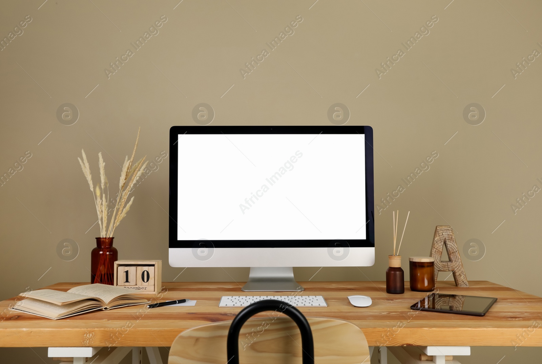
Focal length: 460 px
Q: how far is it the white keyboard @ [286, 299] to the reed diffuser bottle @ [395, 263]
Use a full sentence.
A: The direct distance between the white keyboard @ [286, 299] and the reed diffuser bottle @ [395, 263] works out to 0.39m.
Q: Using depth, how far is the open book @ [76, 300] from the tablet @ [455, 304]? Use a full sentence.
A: In the real scene, the open book @ [76, 300] and the tablet @ [455, 304] are separated by 1.00m, point to point.
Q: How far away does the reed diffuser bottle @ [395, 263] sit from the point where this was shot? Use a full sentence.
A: The z-distance from the camera to the reed diffuser bottle @ [395, 263] is 1.43m.
